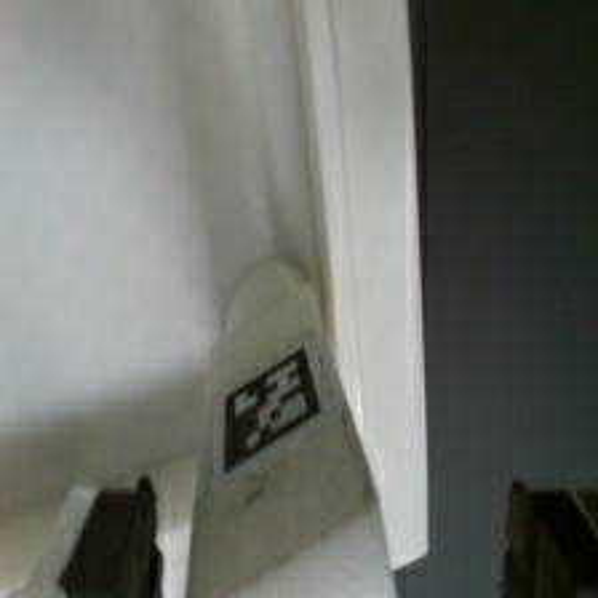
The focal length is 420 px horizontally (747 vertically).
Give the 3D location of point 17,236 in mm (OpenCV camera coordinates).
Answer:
(-91, -10, 134)

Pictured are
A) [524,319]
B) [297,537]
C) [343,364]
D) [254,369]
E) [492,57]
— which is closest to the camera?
[297,537]

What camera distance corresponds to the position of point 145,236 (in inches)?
5.51

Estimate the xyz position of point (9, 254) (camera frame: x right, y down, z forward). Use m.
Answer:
(-0.094, -0.007, 0.135)

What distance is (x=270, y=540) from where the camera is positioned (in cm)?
6.9

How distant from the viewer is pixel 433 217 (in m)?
0.158

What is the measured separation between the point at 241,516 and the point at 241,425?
1.9 centimetres

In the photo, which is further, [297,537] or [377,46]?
[377,46]

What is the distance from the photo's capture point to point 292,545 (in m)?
0.066

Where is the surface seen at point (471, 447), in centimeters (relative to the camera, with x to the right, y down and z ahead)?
(7.1, 3.6, 17.8)

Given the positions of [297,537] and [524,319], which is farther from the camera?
[524,319]

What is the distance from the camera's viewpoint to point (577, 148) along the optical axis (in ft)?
0.533

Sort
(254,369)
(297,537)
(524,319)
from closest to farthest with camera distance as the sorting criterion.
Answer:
(297,537)
(254,369)
(524,319)

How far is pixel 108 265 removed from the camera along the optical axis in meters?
0.140

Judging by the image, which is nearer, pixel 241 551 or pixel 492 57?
pixel 241 551

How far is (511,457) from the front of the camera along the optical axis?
0.182 m

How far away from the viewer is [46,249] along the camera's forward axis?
5.37 inches

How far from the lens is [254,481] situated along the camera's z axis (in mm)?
79

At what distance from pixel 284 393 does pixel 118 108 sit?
0.080m

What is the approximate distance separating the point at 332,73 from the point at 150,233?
0.222 ft

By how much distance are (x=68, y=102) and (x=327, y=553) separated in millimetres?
114

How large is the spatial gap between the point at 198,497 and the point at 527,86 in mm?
142
